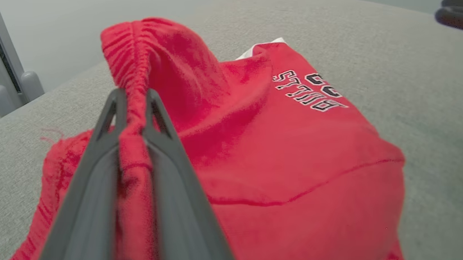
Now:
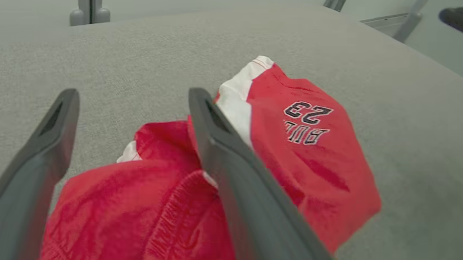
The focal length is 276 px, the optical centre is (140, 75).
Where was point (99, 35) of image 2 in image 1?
[15, 138]
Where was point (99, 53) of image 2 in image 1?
[19, 174]
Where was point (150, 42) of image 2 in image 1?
[87, 124]
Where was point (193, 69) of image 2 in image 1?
hidden
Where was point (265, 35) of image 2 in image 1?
[219, 51]
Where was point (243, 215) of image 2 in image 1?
on the gripper
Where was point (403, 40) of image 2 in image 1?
out of view
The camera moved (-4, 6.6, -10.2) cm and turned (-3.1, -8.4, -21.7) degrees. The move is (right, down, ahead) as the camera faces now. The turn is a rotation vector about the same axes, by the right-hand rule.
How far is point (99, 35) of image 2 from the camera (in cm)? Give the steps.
Match in image 1: (15, 138)
Lens distortion: small
Corrected for the turn = (15, 138) rotated by (3.1, 8.4, 21.7) degrees = (50, 80)
Disparity in x = 50 - 99 = -49 px
Pixels from centre = 50 - 140 = -90 px
Depth = (focal length * move right - pixels from centre * move ahead) / disparity = (276 * (-4) - (-90) * (-10.2)) / (-49) = (-1104 - 918) / (-49) = -2022 / (-49) = 41.3 cm
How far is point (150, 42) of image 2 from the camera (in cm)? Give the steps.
Match in image 1: (87, 124)
Lens distortion: small
Corrected for the turn = (87, 124) rotated by (3.1, 8.4, 21.7) degrees = (116, 93)
Disparity in y = 93 - 42 = 51 px
Pixels from centre = 93 - 75 = 18 px
Depth = (focal length * move down - pixels from centre * move ahead) / disparity = (276 * 6.6 - 18 * (-10.2)) / 51 = (1821.6 - (-183.6)) / 51 = 2005.2 / 51 = 39.3 cm
